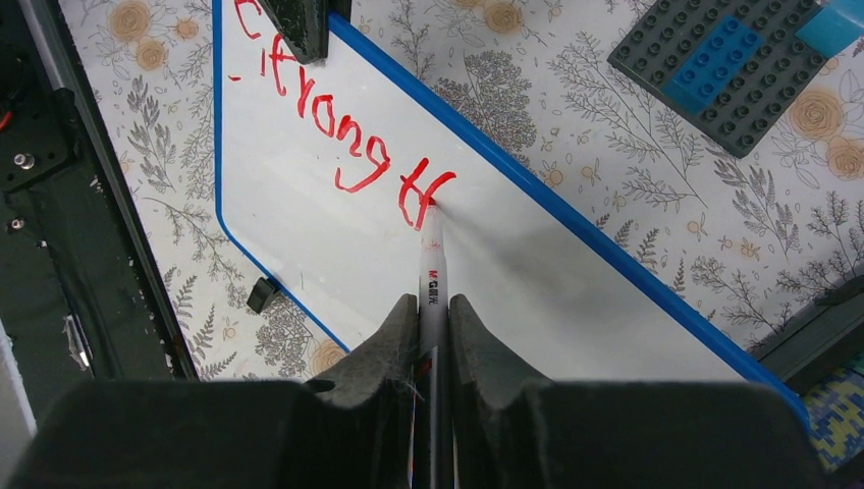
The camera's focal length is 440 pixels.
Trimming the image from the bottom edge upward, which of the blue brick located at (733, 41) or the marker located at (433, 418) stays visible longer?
the blue brick
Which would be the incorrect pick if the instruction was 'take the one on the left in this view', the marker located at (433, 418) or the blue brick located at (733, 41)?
the blue brick
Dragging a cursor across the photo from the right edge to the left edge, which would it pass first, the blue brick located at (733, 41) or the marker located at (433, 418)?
the blue brick
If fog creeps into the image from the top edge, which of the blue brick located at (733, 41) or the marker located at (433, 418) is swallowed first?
the blue brick
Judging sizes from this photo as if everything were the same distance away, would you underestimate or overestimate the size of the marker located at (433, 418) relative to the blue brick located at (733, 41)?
overestimate
